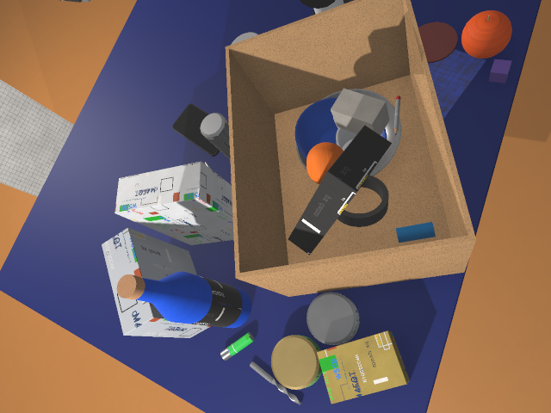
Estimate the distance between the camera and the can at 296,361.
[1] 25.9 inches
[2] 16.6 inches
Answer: 1
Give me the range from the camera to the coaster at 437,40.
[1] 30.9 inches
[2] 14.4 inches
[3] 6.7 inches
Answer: 1
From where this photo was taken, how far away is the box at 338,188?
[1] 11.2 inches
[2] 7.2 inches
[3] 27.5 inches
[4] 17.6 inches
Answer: 4
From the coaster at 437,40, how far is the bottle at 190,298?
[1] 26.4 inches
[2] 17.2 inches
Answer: 1
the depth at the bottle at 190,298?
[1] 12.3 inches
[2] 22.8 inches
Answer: 2
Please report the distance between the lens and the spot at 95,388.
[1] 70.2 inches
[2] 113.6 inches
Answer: 1
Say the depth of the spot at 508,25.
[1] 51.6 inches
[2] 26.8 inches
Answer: 2
